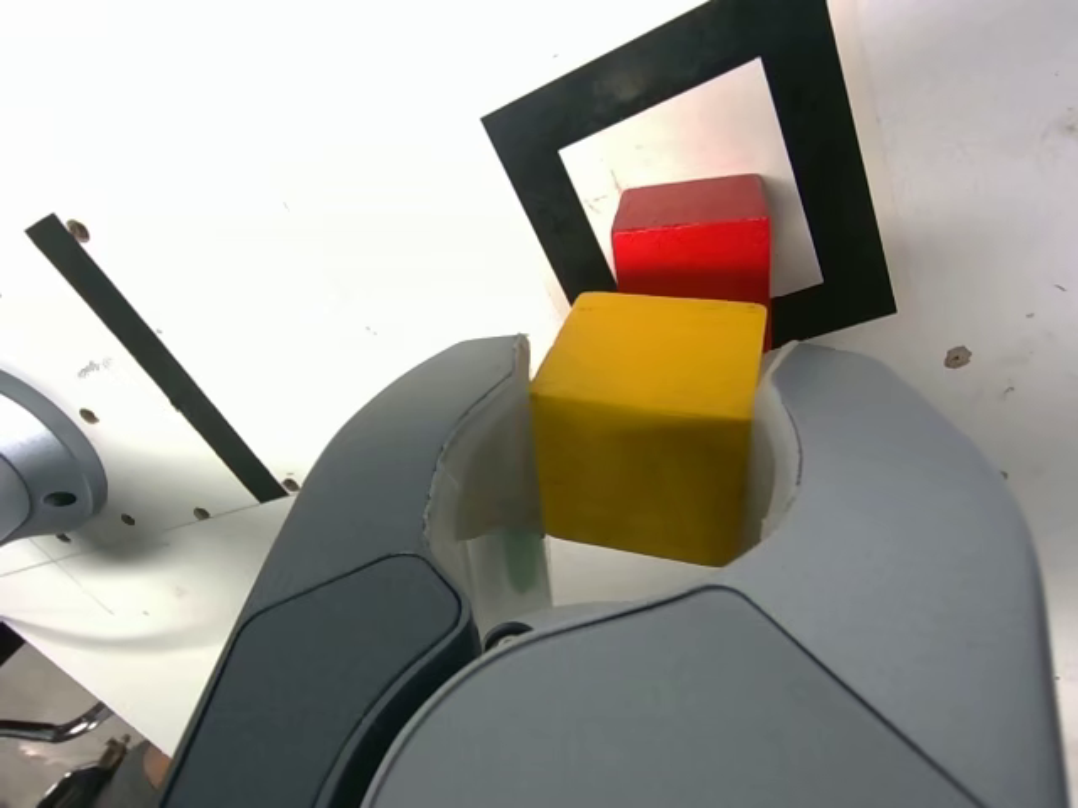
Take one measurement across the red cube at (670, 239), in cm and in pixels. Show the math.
Real size ≈ 3.9 cm
Endpoints: (612, 239), (770, 239)
Apparent size = 770 − 612 = 158 px
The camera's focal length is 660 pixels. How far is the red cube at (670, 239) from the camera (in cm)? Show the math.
Distance = focal length × real size ÷ apparent size = 660 × 3.9 ÷ 158 = 16.3 cm
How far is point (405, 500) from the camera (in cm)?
8.3
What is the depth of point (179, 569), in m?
0.370
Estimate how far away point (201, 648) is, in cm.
41.6
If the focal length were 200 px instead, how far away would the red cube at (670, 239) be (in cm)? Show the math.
Distance = focal length × real size ÷ apparent size = 200 × 3.9 ÷ 158 = 4.9 cm
